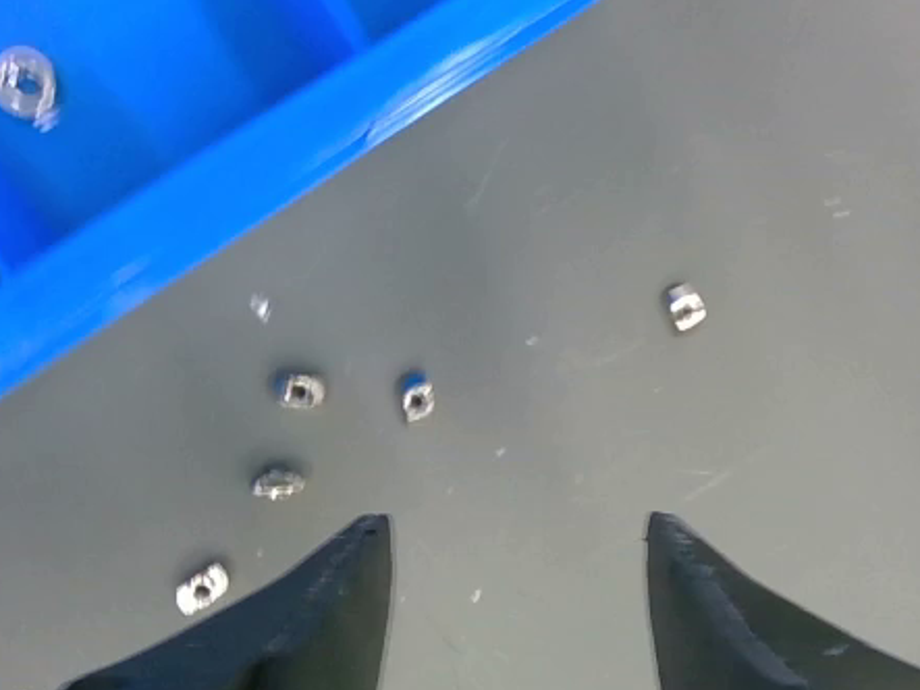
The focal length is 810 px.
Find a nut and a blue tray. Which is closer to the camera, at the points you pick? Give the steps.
Nut: at (202, 589), depth: about 22.9 cm
Blue tray: at (231, 63), depth: about 20.8 cm
Comparison: 20.8 < 22.9
Closer: blue tray
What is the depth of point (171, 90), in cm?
20.5
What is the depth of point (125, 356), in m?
0.217
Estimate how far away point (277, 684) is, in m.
0.080
